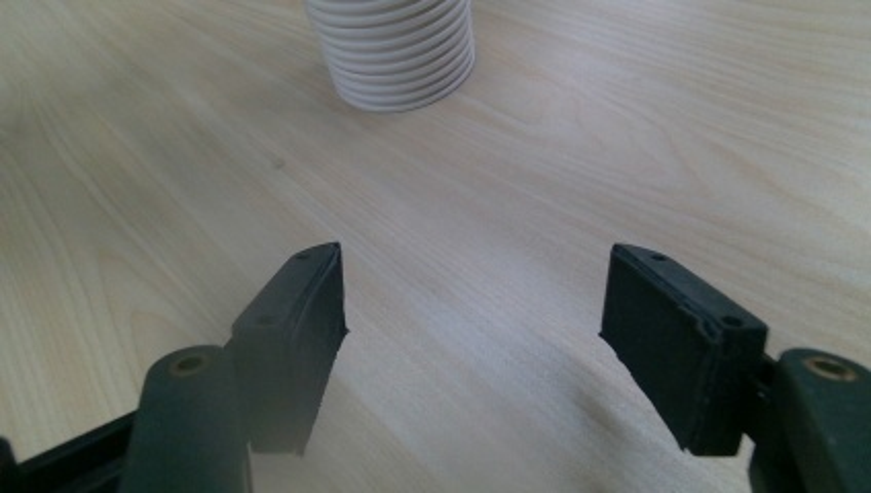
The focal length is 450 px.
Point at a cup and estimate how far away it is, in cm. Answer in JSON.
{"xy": [397, 44], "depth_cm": 18.0}
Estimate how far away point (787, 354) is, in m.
0.064
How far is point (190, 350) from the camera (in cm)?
6.6
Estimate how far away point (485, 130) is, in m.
0.189
